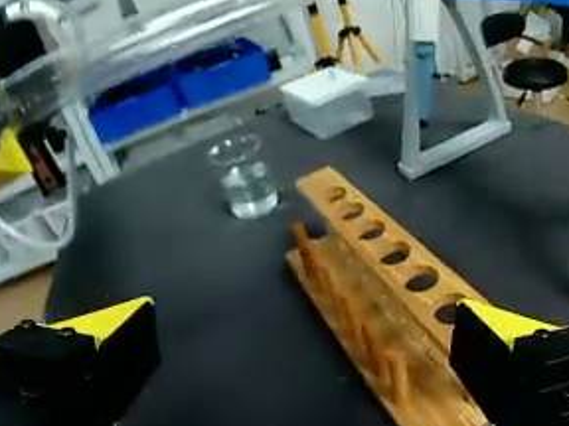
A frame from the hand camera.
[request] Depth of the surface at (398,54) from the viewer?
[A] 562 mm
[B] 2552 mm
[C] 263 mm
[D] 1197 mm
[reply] B
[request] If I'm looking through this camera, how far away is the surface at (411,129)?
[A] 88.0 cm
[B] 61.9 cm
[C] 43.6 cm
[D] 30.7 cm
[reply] C
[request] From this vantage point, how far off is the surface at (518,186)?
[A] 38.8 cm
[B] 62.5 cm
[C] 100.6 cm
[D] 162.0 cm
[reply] A
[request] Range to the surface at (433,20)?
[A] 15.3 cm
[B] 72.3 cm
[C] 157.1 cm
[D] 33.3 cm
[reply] D
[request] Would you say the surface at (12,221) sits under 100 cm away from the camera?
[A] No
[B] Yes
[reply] A
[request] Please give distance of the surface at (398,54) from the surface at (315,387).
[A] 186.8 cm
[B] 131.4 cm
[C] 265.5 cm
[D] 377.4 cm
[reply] C
